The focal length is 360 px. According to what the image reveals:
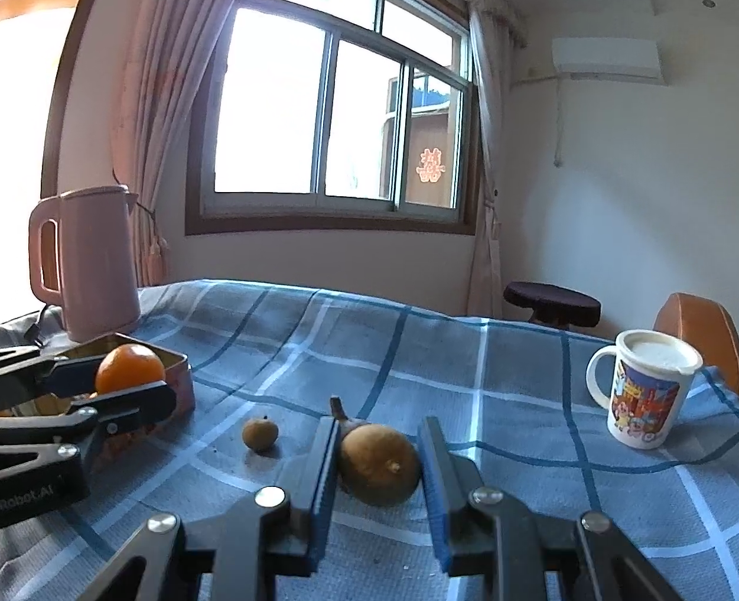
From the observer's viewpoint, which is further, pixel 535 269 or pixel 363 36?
pixel 535 269

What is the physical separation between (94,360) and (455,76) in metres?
2.468

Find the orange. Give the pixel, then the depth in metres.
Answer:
(130, 369), 0.137 metres

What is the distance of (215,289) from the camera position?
0.525 meters

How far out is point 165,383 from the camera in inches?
5.55

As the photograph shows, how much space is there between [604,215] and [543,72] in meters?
1.144

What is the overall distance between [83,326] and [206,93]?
3.412 ft

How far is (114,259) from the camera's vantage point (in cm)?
43.6

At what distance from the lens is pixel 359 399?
34.1 centimetres

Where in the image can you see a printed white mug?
[647,393]

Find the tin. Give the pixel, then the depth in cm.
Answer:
(173,357), 30.4 cm

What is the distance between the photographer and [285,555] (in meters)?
0.057

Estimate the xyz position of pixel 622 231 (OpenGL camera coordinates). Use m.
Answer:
(1.619, 0.489, -1.885)

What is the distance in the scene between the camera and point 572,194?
2.112 m

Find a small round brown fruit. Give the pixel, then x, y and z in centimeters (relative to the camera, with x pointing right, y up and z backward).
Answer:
(260, 434), at (-8.2, -9.9, -24.8)

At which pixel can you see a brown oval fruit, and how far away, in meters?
(380, 466), 0.095 meters

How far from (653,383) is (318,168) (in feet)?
5.110

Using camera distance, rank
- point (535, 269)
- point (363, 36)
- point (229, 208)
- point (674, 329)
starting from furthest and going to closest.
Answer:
point (535, 269) > point (363, 36) > point (229, 208) > point (674, 329)

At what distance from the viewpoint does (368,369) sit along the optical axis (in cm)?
38.8

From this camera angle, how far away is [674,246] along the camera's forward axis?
5.313 ft

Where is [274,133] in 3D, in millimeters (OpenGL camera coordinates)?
(-406, 726, -1404)

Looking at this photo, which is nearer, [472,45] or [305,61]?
[305,61]
